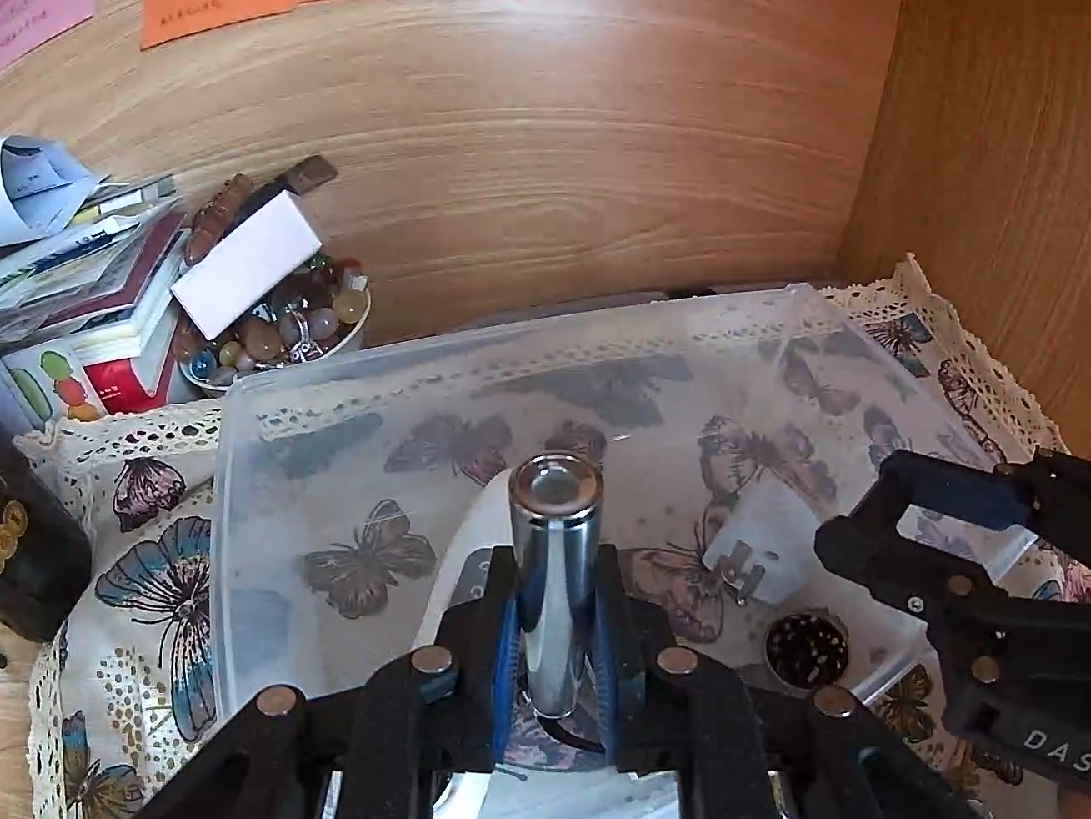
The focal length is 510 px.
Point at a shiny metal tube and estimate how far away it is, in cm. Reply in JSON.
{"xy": [558, 486], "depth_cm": 9.0}
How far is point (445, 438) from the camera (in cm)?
23.4
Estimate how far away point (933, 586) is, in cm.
9.7
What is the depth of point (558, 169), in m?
0.286
